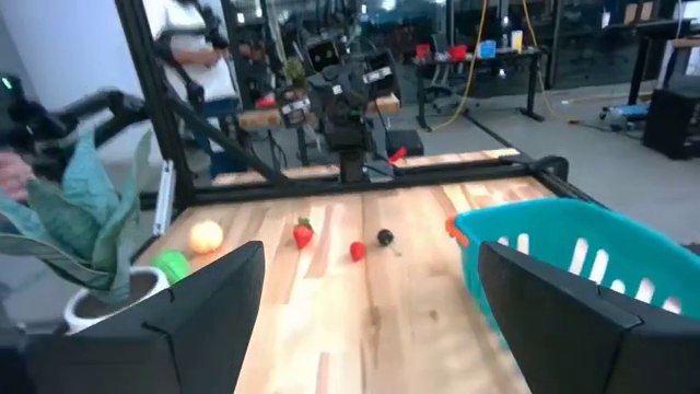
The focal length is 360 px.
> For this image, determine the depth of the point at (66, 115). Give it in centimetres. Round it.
73
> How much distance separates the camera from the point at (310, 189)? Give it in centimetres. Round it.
76
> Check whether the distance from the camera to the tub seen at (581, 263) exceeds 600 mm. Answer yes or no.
No
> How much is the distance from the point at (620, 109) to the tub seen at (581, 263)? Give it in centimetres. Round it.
423
